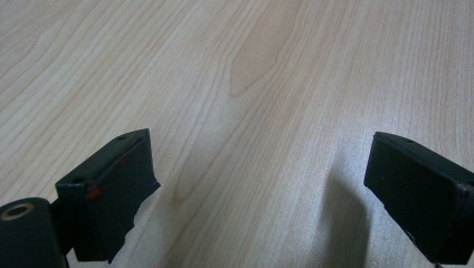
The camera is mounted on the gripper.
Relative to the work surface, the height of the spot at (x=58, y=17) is 0.000 meters.
